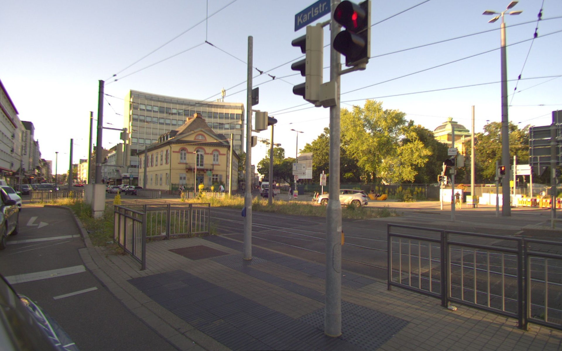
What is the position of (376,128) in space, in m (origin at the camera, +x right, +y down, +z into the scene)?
(21.85, -9.82, 63.68)

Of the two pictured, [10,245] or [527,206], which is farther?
[527,206]

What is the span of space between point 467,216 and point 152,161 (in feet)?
183

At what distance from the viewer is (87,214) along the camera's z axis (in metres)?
12.2

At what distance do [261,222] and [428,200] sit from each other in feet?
130

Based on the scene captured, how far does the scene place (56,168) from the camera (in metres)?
29.8

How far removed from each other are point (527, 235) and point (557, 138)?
557 inches

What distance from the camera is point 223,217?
48.2ft

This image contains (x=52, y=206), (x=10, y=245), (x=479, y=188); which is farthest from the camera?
(x=479, y=188)

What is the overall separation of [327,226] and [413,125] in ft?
225

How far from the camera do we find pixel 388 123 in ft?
205

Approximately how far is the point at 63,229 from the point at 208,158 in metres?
43.0

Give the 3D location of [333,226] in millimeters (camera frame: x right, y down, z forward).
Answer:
(2357, 2097, 12194)

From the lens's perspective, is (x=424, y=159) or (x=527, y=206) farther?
(x=424, y=159)

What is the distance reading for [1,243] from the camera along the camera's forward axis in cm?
693

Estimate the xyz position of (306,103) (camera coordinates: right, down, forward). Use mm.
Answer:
(320, -728, 3084)

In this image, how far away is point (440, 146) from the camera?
259 ft

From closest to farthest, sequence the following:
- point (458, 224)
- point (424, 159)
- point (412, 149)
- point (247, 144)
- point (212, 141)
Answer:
point (247, 144)
point (458, 224)
point (212, 141)
point (412, 149)
point (424, 159)

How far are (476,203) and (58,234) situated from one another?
35.5m

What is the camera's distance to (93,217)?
433 inches

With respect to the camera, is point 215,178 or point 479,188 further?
point 215,178

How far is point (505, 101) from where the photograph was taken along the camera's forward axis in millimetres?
20441

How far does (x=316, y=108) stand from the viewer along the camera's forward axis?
10.3 feet
